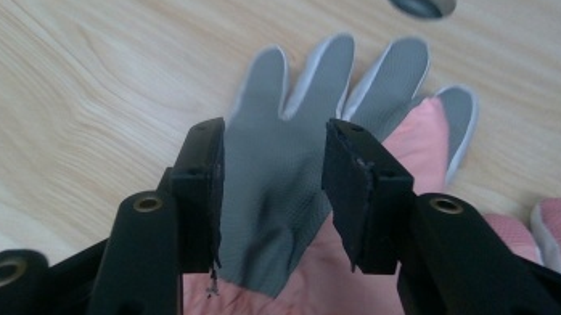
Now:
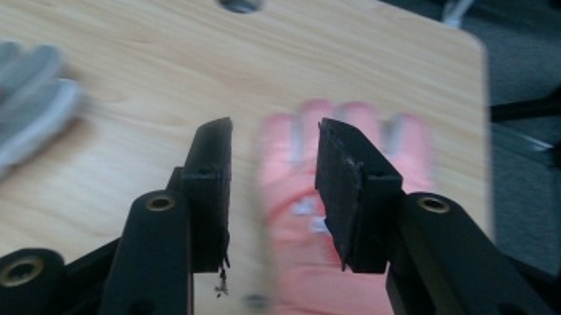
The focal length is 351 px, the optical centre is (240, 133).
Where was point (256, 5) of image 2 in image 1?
[439, 4]
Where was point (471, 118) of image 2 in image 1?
out of view
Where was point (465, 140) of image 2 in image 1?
out of view
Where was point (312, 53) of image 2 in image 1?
[534, 98]
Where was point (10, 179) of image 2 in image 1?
hidden
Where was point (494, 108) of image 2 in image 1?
out of view
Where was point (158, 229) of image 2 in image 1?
on the gripper
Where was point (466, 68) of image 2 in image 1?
out of view
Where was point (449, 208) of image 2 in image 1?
on the gripper
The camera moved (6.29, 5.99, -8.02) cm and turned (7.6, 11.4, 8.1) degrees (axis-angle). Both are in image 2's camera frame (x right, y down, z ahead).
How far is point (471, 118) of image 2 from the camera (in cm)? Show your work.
In image 1: out of view, so can't triangulate
Estimated depth ≈ 30.0 cm
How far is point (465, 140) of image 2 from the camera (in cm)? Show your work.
In image 1: out of view, so can't triangulate
Estimated depth ≈ 28.3 cm
